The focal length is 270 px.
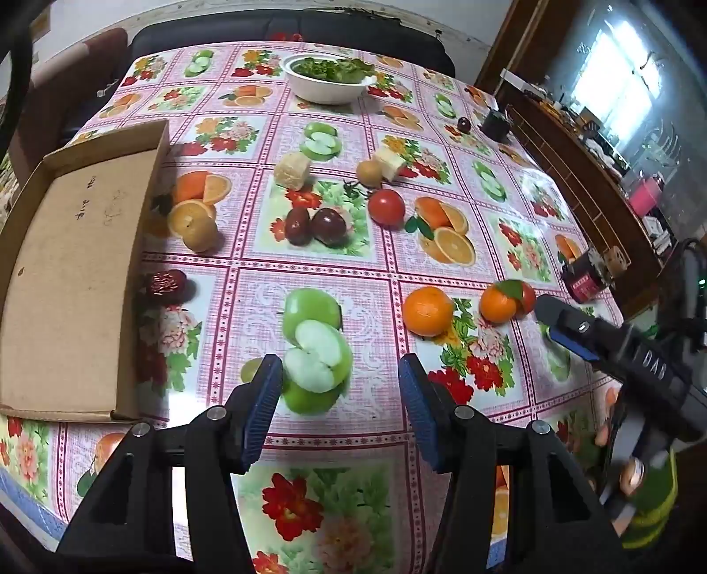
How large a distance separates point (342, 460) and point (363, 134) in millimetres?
355

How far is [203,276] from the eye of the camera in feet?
0.60

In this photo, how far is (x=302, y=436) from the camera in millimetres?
145

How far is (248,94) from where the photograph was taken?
1.078 ft

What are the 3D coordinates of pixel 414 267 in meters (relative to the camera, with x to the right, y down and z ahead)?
(0.063, -0.019, 0.225)

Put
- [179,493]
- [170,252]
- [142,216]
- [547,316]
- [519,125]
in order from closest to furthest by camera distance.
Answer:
1. [179,493]
2. [547,316]
3. [142,216]
4. [170,252]
5. [519,125]

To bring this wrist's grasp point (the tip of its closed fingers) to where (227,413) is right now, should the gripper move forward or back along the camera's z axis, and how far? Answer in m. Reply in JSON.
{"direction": "back", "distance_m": 0.056}

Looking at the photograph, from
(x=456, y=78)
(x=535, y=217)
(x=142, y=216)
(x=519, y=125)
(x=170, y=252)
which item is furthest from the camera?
(x=456, y=78)

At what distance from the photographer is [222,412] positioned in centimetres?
7.5

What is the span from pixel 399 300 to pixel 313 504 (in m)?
0.16

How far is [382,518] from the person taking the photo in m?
0.12

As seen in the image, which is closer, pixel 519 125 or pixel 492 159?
pixel 492 159

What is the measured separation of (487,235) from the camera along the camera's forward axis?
0.27 meters

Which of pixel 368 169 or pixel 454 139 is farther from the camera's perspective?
pixel 454 139

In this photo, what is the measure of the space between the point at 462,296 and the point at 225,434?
0.21 m

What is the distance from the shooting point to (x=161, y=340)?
0.503ft

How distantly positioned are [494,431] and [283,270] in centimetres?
17.1

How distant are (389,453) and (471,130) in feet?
1.82

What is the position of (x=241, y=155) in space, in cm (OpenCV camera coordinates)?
(-10.6, -14.5, 25.5)

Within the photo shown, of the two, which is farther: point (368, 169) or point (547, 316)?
point (368, 169)

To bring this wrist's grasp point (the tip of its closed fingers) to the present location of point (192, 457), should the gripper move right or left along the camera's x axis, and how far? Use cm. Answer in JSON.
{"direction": "left", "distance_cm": 3.9}

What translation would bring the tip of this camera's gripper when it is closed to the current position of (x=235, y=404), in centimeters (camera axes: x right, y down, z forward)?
(-3.5, 0.4, -4.9)

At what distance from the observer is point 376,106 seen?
378 mm

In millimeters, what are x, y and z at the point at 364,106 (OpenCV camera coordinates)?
(40, -296, 366)

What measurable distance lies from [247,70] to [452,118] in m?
0.40

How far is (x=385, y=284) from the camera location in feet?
0.69

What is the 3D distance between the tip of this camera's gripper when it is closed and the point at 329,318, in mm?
60
